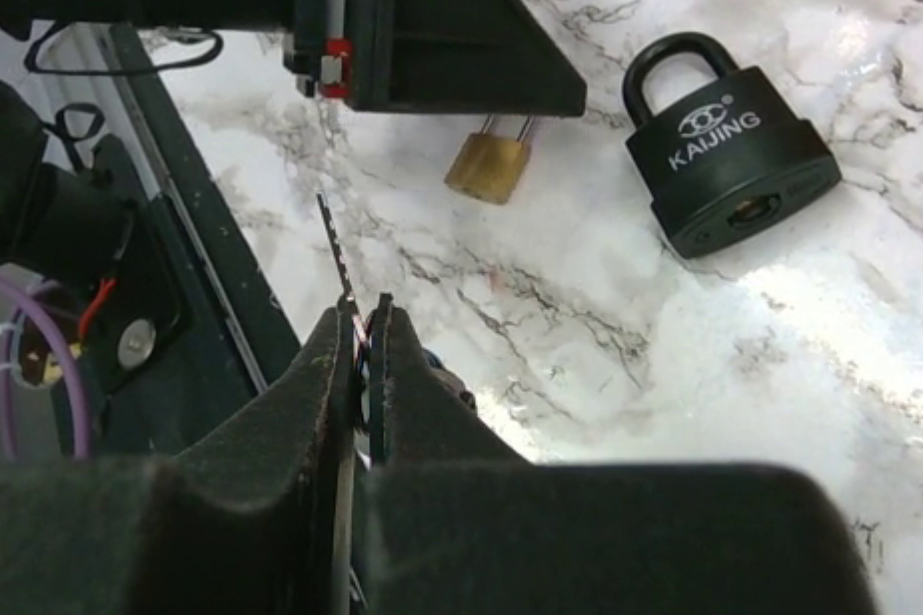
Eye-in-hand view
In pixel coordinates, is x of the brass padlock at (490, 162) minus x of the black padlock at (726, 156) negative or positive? Negative
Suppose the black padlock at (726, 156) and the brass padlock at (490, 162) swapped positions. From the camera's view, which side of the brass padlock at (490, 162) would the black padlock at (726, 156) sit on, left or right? Left
